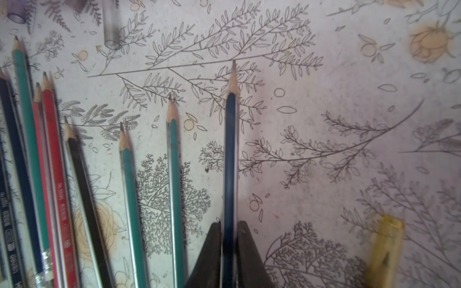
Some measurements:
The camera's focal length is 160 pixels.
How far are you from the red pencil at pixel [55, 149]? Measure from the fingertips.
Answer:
~5.6 in
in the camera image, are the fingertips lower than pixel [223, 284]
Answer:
no
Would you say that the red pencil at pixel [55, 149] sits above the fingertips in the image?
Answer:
yes
